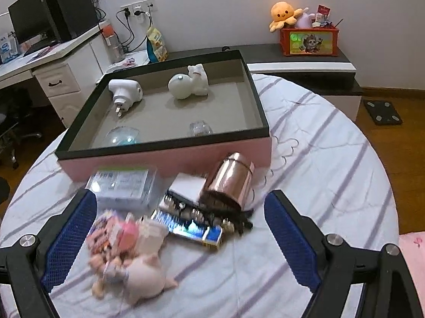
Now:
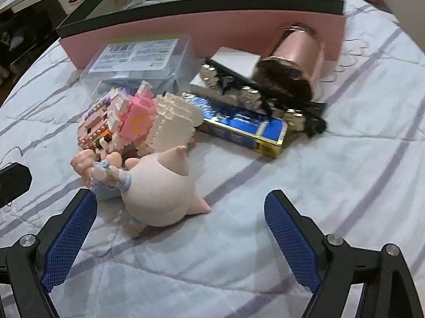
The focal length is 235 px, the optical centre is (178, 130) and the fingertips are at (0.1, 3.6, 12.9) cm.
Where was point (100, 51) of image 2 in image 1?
[92, 176]
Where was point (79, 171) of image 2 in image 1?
[94, 268]
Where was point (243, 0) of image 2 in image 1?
[191, 142]
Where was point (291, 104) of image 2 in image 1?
[226, 215]
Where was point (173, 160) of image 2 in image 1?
[151, 261]
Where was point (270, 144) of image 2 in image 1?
[212, 244]
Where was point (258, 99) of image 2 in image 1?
[202, 217]
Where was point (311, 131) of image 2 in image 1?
[241, 231]
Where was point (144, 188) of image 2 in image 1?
[136, 275]
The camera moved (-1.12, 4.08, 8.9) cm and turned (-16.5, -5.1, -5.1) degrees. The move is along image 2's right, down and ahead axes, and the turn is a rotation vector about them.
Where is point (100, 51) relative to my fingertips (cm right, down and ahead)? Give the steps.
In image 1: (92, 176)
Lens distortion: too large to triangulate
Depth by eye ≈ 20.1 cm
Right of the camera ≈ -7.3 cm
Down from the camera ≈ -7.3 cm
From the fingertips = (right, down, depth) − fingertips = (-7.3, -7.3, 20.1) − (0.1, 3.6, 12.9) = (-7.4, -10.9, 7.2) cm
Between the fingers? no
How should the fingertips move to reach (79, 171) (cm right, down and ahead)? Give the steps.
In image 1: (94, 268)
Lens distortion: too large to triangulate
Depth by eye ≈ 13.2 cm
Right of the camera ≈ -6.1 cm
Down from the camera ≈ 2.5 cm
From the fingertips = (right, down, depth) − fingertips = (-6.1, 2.5, 13.2) − (0.1, 3.6, 12.9) = (-6.2, -1.1, 0.3) cm
Between the fingers? no
